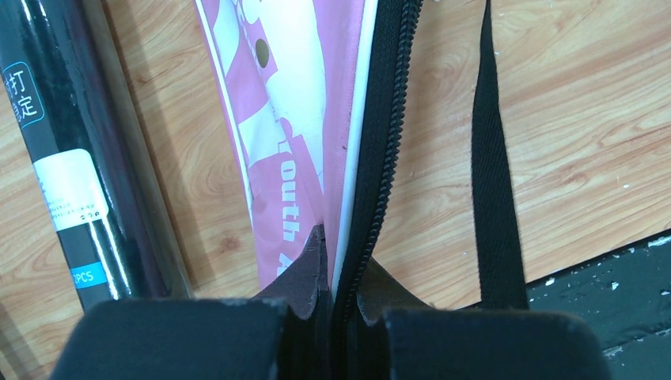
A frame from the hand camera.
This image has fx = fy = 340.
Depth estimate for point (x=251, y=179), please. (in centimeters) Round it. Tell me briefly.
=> Depth: 24 cm.
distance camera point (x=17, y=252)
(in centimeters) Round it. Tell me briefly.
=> I'd say 28 cm.
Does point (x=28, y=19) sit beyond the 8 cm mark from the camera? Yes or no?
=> Yes.
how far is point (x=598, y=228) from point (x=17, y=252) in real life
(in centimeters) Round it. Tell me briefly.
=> Straight line: 46 cm.
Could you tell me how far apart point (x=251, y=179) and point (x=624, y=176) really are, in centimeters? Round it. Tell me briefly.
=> The distance is about 26 cm.
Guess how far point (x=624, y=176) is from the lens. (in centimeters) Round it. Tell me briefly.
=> I'd estimate 23 cm.
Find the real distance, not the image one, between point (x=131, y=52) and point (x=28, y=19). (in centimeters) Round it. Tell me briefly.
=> About 6 cm, straight-line.
